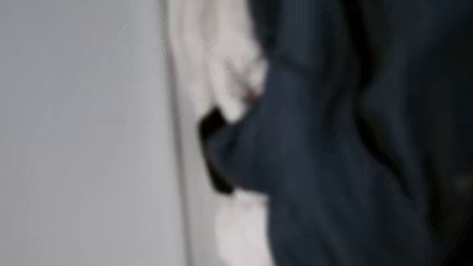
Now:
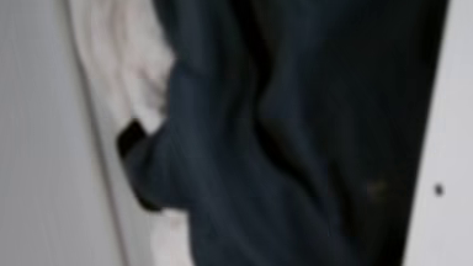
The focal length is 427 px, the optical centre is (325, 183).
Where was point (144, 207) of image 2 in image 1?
[217, 190]
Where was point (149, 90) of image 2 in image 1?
[233, 81]
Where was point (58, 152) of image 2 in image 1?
[141, 133]
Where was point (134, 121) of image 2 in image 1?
[216, 109]
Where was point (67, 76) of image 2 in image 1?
[156, 64]
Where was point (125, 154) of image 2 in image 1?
[206, 138]
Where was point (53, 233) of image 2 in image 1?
[128, 207]
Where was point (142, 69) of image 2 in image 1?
[228, 61]
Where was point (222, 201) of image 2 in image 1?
[311, 185]
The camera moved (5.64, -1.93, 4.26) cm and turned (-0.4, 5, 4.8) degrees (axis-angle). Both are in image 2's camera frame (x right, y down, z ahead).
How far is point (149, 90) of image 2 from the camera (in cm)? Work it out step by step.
Match in image 1: (233, 81)
Lens distortion: small
Corrected for the turn = (233, 81) rotated by (0.4, -5, -4.8) degrees = (184, 85)
Disparity in x = 184 - 149 = 35 px
Pixels from centre = 184 - 325 = -141 px
Depth = (focal length × move right - pixels from centre × move ahead) / disparity = (427 × 5.64 - (-141) × 4.26) / 35 = (2408.28 - (-600.66)) / 35 = 3008.94 / 35 = 86.0 cm
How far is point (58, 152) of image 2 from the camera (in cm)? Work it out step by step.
Match in image 1: (141, 133)
Lens distortion: small
Corrected for the turn = (141, 133) rotated by (0.4, -5, -4.8) degrees = (91, 146)
Disparity in x = 91 - 58 = 33 px
Pixels from centre = 91 - 325 = -234 px
Depth = (focal length × move right - pixels from centre × move ahead) / disparity = (427 × 5.64 - (-234) × 4.26) / 33 = (2408.28 - (-996.84)) / 33 = 3405.12 / 33 = 103.2 cm
